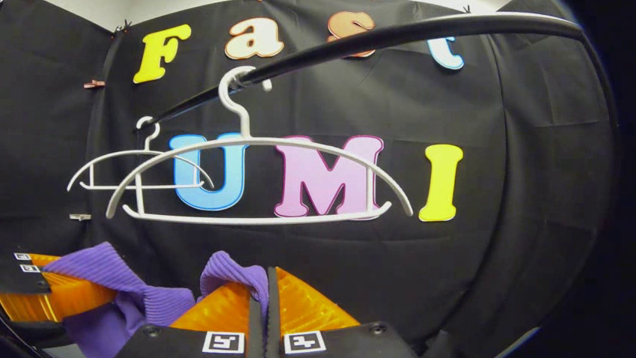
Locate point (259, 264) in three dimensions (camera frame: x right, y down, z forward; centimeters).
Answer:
(-18.1, 32.9, 74.0)

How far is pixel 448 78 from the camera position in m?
0.76

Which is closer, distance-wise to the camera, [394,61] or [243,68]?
[243,68]

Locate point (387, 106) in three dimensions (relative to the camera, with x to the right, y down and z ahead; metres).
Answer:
(0.245, -0.267, 0.759)

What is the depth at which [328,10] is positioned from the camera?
2.449ft

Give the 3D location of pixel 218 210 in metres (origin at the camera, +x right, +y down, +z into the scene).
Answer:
(-0.326, 0.124, 0.746)

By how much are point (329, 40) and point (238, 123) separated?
489 mm

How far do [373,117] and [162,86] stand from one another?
2.617 feet

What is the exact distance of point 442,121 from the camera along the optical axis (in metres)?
0.76

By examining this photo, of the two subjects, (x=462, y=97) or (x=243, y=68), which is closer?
(x=243, y=68)

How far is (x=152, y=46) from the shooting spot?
0.70m

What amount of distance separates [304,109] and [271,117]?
11.2 cm

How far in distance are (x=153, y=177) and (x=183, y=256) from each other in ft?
1.19

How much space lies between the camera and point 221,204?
0.75 metres

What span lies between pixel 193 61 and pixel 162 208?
658mm

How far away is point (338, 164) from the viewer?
0.76m

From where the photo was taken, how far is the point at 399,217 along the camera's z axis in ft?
2.48

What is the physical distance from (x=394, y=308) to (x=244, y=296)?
2.846ft

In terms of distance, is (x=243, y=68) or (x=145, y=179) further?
(x=145, y=179)

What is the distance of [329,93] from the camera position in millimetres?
753

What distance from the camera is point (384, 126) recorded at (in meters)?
0.76
